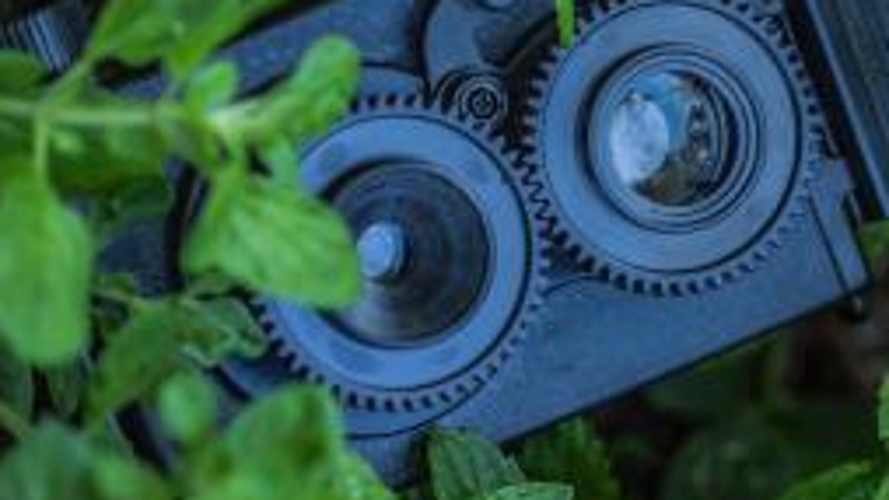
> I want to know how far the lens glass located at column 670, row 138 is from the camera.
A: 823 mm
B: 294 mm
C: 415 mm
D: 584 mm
D: 584 mm
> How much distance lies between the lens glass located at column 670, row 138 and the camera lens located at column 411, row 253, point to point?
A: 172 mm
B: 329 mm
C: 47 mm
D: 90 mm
C: 47 mm
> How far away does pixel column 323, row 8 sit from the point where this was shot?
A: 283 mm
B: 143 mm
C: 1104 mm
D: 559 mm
D: 559 mm
